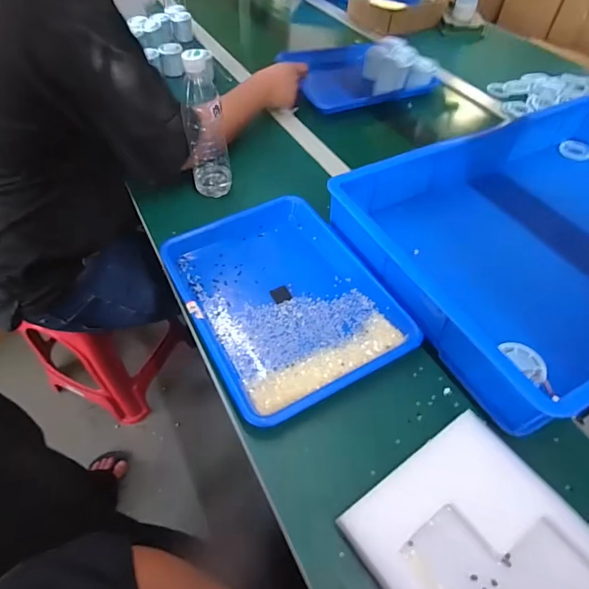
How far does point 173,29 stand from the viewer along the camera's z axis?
1.057 m

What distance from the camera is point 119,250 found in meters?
0.741

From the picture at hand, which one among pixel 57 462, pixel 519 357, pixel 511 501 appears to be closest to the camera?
pixel 511 501

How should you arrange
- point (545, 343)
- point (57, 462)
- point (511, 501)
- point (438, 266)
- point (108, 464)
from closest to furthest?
point (511, 501), point (545, 343), point (438, 266), point (57, 462), point (108, 464)

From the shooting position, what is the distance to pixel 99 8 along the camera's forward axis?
19.26 inches

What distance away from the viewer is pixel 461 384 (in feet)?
1.613

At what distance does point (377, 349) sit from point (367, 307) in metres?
0.067

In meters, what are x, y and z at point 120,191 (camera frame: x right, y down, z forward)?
(-0.307, -0.180, 0.689)

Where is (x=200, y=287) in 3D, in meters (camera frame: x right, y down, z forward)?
(-0.140, -0.010, 0.583)

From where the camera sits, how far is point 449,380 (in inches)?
19.72

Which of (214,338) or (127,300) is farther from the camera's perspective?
(127,300)

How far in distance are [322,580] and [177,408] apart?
893mm

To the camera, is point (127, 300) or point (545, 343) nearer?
point (545, 343)

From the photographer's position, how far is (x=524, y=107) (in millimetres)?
897

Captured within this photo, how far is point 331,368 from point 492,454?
19.1 cm

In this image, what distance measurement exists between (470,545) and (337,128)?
3.180 feet

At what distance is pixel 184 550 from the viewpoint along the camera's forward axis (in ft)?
2.825

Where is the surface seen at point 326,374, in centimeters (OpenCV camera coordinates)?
(3.8, 9.9, 50.0)

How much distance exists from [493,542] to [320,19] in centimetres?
156.8

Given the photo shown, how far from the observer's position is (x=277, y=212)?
2.189 ft

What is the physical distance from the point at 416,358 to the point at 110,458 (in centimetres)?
93.1

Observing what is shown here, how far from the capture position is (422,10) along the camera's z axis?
1.149 meters
